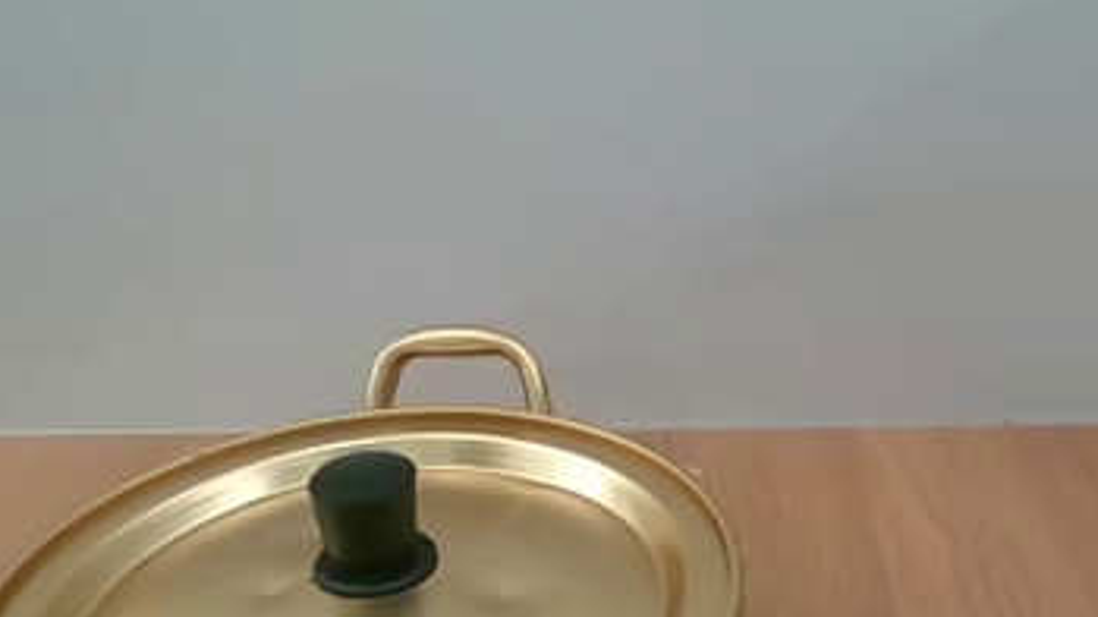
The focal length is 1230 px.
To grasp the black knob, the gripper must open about 20 mm.
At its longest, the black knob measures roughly 32 mm.
